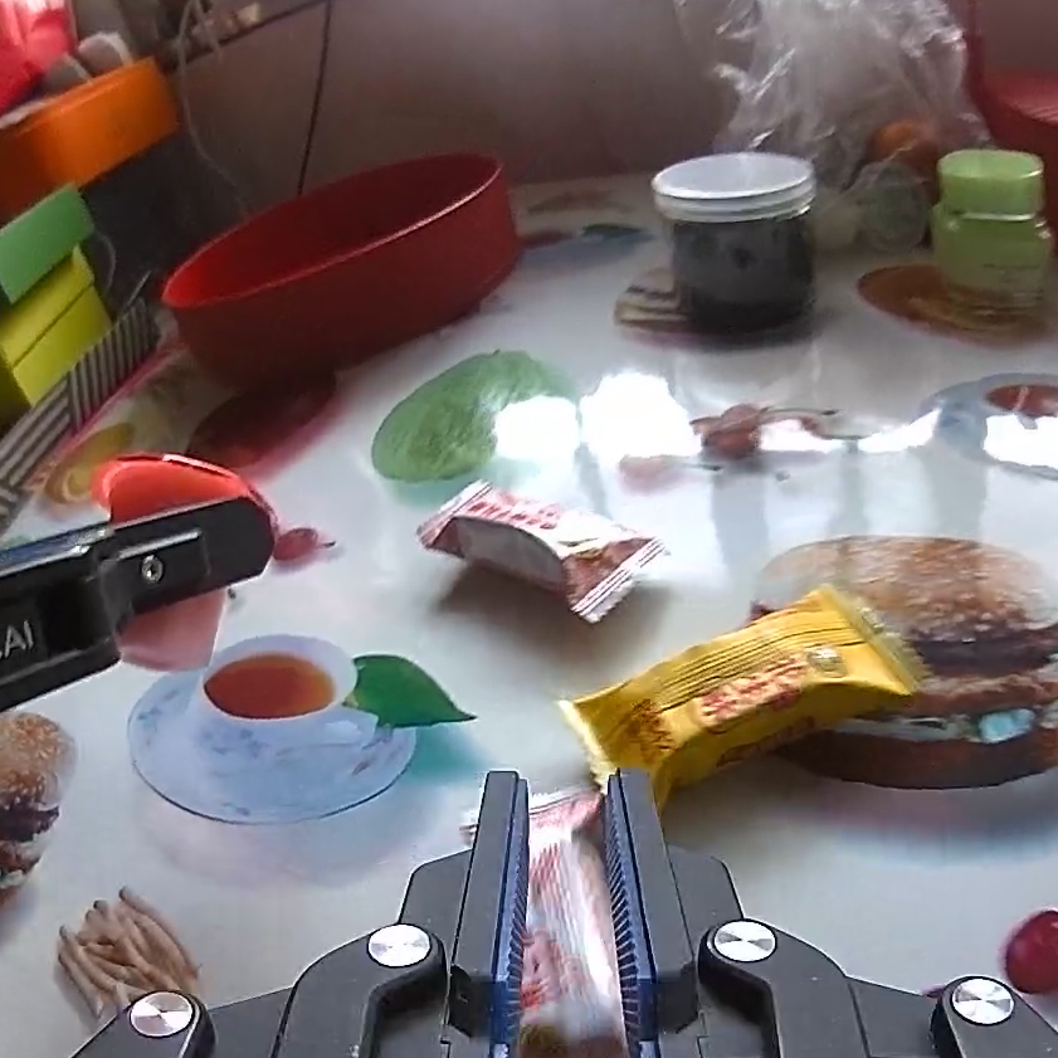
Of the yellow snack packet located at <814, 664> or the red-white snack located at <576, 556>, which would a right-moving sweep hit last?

The yellow snack packet

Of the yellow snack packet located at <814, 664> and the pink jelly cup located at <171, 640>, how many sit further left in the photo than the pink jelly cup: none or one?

None

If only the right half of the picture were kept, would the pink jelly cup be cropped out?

Yes

